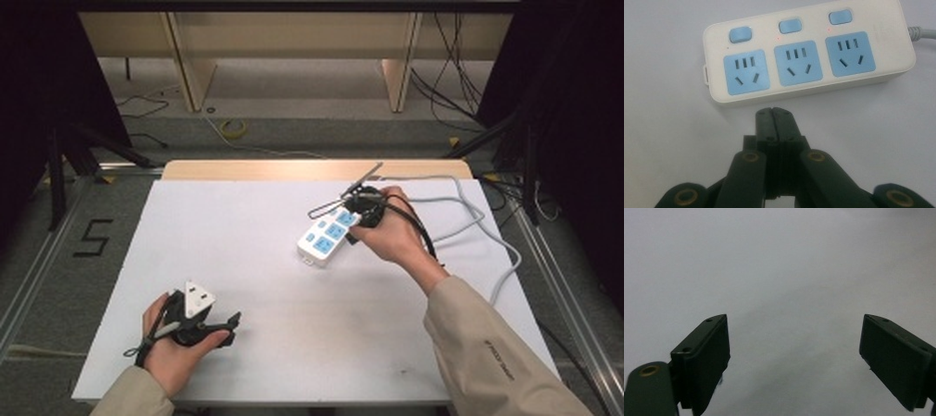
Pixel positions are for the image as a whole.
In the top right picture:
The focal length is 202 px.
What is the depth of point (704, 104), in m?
0.194
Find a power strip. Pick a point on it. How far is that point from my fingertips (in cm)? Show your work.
Where the fingertips would meet: pixel (770, 122), depth ≈ 11.2 cm
Power strip: pixel (808, 51), depth ≈ 16.2 cm
Forward = object depth - fingertip depth = 16.2 - 11.2 = 5.0 cm
Right of the fingertips ≈ 3.5 cm
Down from the fingertips ≈ -5.5 cm
Straight-line distance = sqrt(forward^2 + right^2 + down^2) = sqrt(5.0^2 + 3.5^2 + (-5.5)^2) = 8.2 cm
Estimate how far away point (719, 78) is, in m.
0.165
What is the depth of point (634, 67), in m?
0.202
